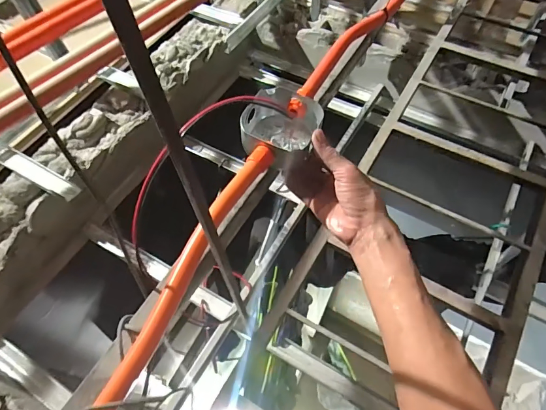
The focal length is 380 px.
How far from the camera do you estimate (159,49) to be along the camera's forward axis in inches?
55.79

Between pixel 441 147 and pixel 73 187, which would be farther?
pixel 73 187

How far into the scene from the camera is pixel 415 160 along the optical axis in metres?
1.65

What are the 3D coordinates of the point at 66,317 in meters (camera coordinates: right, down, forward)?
(-0.735, 0.400, 1.339)

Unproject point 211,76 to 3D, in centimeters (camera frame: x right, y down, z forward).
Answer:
(-24.2, -50.9, 149.4)

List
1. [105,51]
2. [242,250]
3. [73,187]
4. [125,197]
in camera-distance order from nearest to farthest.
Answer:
[105,51]
[73,187]
[125,197]
[242,250]

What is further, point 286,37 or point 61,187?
point 286,37

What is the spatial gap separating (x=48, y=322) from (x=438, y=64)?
1.59 meters

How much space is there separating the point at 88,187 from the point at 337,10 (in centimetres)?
114.1

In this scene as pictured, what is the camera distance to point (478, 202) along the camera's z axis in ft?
4.85

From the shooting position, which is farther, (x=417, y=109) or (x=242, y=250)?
(x=242, y=250)

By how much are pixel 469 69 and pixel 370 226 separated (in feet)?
3.83

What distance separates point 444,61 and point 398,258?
1.12 meters

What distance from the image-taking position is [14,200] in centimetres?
104.9

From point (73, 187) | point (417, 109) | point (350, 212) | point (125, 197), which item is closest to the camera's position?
point (350, 212)

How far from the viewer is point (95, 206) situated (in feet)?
3.85

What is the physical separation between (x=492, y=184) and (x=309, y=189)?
1.22 metres

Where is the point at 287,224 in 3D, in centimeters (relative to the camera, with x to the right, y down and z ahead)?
(4.3, 5.8, 109.4)

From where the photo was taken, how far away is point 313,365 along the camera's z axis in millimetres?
974

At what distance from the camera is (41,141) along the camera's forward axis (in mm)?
1189

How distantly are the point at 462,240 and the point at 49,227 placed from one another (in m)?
1.31

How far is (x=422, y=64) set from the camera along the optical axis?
1.06 meters

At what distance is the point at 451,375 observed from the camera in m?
0.34
